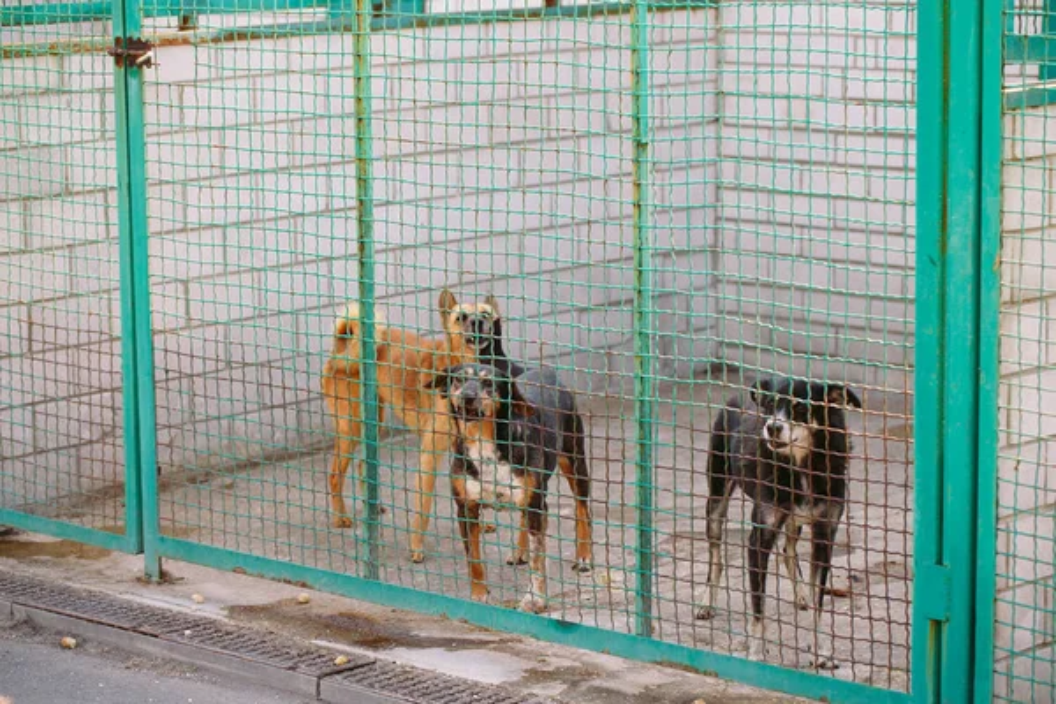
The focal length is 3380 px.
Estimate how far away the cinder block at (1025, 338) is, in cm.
948.2
